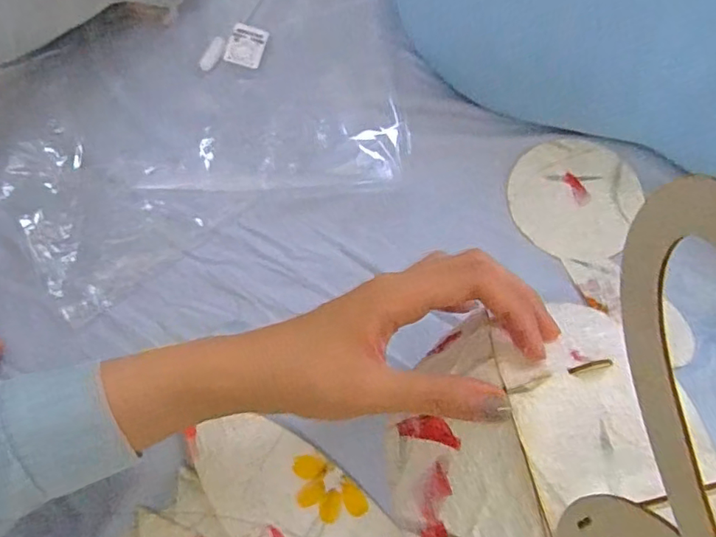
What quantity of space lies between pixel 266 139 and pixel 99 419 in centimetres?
27.2

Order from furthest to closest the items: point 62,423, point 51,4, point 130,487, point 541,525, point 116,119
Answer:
point 116,119 > point 51,4 > point 130,487 > point 62,423 > point 541,525

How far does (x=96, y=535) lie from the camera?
34.8 cm

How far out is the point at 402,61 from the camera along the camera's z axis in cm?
49.7

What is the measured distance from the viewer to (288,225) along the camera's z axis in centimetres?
43.6

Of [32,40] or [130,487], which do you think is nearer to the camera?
[130,487]

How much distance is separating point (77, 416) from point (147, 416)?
0.032 m

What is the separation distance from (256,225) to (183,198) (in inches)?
2.47

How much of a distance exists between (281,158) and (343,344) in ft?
0.767

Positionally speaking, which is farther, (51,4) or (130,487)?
(51,4)

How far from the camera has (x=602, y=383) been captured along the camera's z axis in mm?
248

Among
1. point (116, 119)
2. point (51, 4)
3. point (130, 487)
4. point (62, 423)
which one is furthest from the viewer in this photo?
point (116, 119)

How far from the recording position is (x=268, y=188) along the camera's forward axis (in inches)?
17.43

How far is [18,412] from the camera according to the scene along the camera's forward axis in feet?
0.831

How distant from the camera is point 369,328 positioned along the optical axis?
0.860 ft

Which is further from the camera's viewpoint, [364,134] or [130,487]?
[364,134]

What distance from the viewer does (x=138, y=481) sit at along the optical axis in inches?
14.05

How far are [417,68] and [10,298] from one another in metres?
0.380

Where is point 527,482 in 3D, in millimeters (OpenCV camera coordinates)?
(73, 92, 235)

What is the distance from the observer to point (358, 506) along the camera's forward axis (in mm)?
357

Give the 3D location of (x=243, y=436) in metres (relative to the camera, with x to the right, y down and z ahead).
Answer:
(-0.076, 0.111, 0.360)

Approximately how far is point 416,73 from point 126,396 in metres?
0.369

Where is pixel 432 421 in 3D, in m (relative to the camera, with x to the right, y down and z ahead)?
(0.037, 0.076, 0.273)
